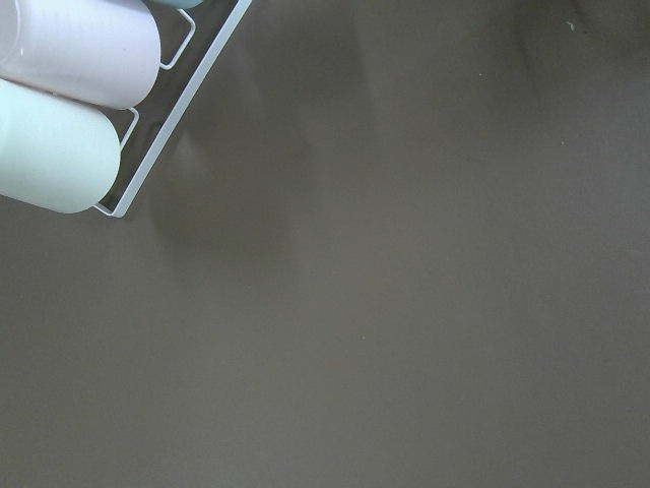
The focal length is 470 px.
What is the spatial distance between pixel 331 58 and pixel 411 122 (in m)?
0.083

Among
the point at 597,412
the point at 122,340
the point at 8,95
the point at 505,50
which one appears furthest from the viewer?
the point at 122,340

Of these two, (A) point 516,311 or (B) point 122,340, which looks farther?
(B) point 122,340

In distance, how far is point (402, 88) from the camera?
363mm

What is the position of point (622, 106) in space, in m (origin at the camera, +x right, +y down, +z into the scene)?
(0.212, -0.101, 0.337)

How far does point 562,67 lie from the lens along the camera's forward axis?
0.345m

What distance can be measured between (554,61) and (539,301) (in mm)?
176

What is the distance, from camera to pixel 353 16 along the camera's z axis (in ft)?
1.224

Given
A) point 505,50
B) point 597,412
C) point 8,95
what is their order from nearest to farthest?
point 8,95
point 597,412
point 505,50

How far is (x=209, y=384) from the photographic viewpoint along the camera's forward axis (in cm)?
37.3

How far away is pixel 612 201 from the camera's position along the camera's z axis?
0.334 m

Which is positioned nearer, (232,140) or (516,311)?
(516,311)

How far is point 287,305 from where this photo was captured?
0.367 m

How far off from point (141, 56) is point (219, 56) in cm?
10.7

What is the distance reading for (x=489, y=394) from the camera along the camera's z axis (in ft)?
1.114

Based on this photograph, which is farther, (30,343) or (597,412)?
(30,343)

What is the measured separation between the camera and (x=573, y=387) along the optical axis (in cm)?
33.1

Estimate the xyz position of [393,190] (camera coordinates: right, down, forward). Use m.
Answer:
(0.052, -0.043, 0.360)

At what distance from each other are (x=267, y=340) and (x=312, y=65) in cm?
22.0

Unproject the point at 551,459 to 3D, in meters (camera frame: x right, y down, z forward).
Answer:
(0.159, 0.149, 0.330)

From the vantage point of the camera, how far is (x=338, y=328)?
0.360 m

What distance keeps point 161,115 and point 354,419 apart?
11.35 inches

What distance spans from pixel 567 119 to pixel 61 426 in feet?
1.529
